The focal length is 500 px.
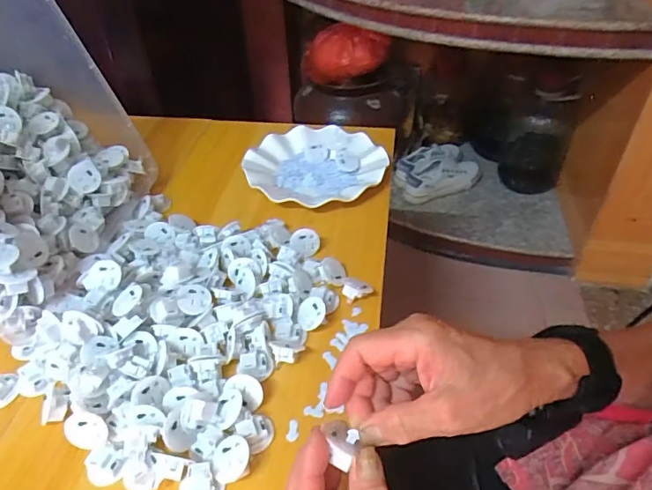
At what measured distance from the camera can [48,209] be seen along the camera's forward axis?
52.3cm

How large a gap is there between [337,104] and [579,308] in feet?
2.532

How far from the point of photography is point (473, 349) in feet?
0.972

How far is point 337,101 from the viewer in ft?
4.186

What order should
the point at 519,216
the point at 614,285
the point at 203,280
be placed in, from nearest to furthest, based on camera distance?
the point at 203,280
the point at 614,285
the point at 519,216

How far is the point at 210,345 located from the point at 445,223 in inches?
37.81

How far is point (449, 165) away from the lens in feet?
4.463

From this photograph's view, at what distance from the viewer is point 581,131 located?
1203 mm

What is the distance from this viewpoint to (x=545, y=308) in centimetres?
119.7

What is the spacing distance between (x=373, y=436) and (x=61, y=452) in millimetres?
257

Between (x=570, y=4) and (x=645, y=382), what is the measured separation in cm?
90.3

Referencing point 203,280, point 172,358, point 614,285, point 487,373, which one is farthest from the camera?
point 614,285

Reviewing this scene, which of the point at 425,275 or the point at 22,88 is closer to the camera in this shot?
the point at 22,88

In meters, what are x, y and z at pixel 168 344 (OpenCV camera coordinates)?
(-0.141, 0.089, 0.445)

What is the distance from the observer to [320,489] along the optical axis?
0.294 m

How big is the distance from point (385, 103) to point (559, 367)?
1123 millimetres

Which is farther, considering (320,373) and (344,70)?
(344,70)

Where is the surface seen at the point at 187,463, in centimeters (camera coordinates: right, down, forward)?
(-10.2, 16.0, 36.3)

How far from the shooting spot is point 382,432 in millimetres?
303

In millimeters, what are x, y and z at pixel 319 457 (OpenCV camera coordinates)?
(-4, 129, 300)

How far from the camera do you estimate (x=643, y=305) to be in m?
1.128

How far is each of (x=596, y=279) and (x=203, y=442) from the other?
1.079m

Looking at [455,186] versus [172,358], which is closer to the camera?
[172,358]
